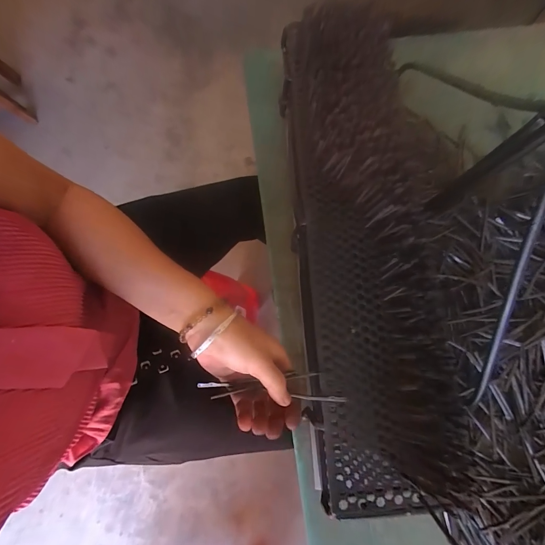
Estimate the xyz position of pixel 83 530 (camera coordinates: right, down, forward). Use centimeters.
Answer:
(-57.5, 78.5, 86.3)

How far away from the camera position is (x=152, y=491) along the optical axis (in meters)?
0.85

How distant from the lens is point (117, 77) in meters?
1.26

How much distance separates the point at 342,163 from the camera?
1.102ft

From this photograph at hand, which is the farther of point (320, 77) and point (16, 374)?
point (320, 77)

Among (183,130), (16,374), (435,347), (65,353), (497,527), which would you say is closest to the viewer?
(16,374)

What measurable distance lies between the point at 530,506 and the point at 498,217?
0.36 m

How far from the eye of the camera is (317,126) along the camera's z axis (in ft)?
1.14

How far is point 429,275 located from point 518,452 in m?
0.27

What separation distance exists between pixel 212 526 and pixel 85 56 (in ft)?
6.28

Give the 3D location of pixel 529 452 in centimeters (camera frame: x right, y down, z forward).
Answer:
(30.8, 21.5, 34.6)

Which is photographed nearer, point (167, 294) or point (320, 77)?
point (167, 294)

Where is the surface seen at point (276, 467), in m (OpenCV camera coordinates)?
(0.013, 0.589, 0.862)

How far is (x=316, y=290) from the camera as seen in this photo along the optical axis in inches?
12.39

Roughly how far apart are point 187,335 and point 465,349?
347 millimetres

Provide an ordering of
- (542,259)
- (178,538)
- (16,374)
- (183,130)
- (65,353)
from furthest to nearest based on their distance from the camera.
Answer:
(183,130)
(178,538)
(542,259)
(65,353)
(16,374)

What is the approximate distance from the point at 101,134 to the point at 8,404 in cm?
137.6

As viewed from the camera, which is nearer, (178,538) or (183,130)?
(178,538)

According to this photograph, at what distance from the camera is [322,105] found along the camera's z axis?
34.4cm

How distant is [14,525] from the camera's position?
86.3cm

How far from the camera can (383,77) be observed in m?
0.36

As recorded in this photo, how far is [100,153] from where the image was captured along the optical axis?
1.22 m

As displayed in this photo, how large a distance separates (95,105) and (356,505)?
1.63m
